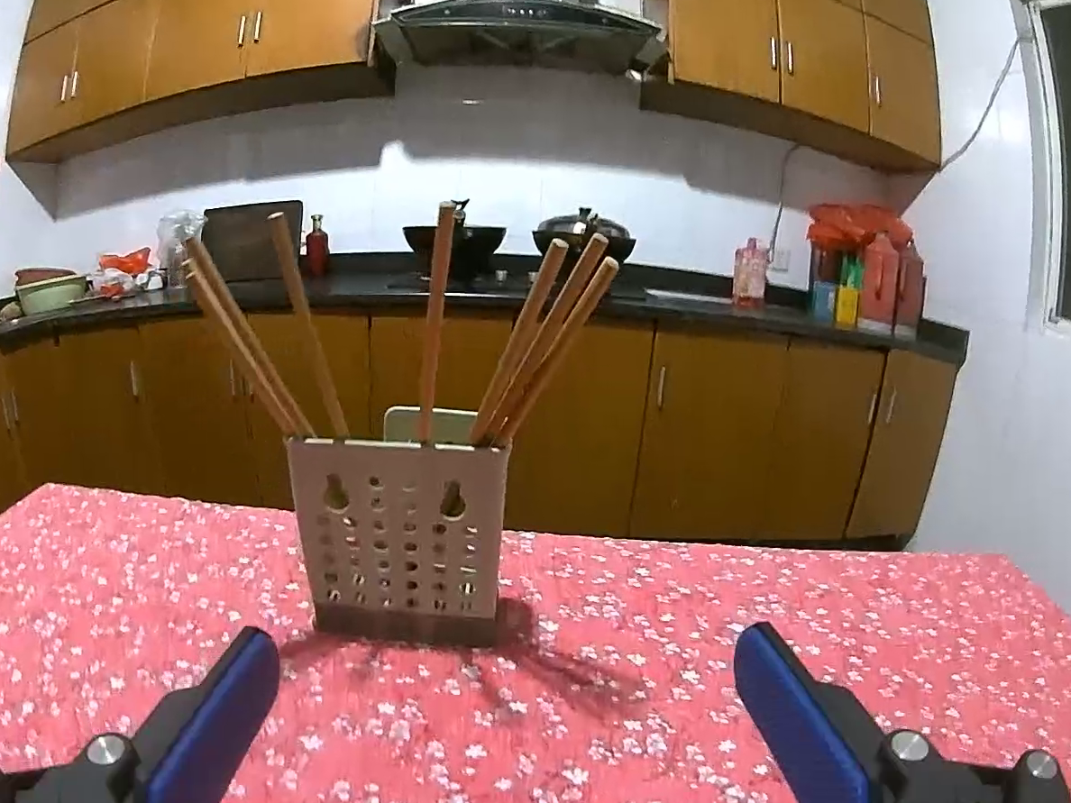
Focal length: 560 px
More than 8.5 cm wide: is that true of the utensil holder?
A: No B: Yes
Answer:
B
